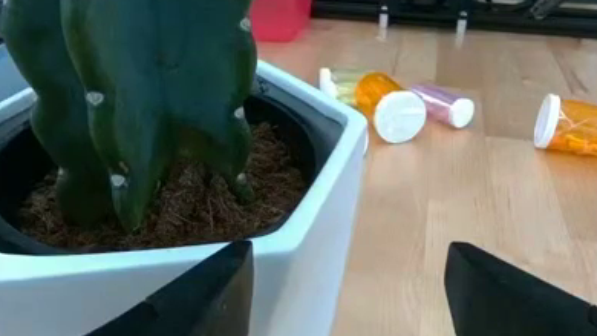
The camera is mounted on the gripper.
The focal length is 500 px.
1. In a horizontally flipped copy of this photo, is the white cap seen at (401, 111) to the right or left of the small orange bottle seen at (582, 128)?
Right
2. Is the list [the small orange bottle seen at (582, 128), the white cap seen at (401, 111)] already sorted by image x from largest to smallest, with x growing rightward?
Yes
